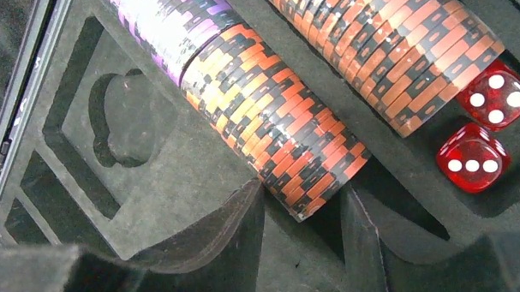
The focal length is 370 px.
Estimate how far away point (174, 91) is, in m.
0.157
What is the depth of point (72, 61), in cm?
18.7
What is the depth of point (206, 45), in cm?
12.7
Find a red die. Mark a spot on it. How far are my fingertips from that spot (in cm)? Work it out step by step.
Where the fingertips would meet: pixel (302, 182), depth ≈ 14.9 cm
Red die: pixel (474, 160), depth ≈ 12.0 cm
Forward = object depth - fingertip depth = 12.0 - 14.9 = -2.9 cm
Right of the fingertips ≈ 5.6 cm
Down from the fingertips ≈ -1.1 cm
Straight-line distance = √(forward² + right² + down²) = √((-2.9)² + 5.6² + (-1.1)²) = 6.4 cm
